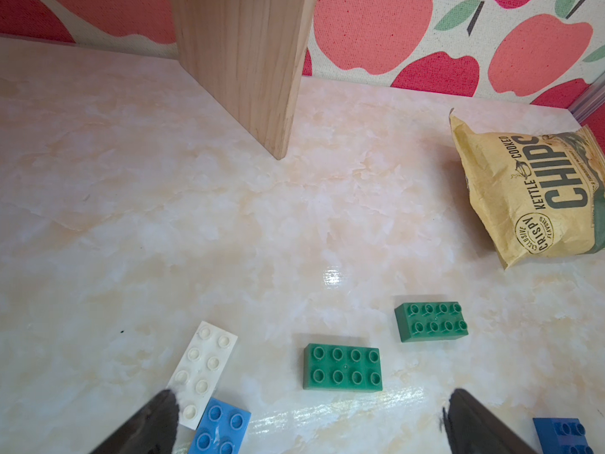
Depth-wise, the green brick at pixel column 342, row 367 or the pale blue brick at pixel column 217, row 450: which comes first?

The pale blue brick.

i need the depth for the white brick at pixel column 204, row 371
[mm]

211 mm.

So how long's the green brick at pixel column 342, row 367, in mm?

66 mm.

